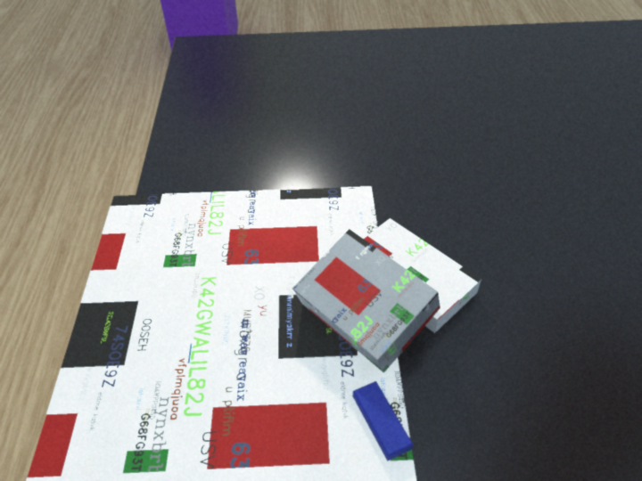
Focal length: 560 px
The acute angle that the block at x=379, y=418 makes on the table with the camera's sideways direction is 65°.
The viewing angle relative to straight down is 43°.
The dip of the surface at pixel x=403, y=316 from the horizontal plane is 18°.
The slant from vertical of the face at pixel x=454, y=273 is 90°.
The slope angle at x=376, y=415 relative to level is 0°.
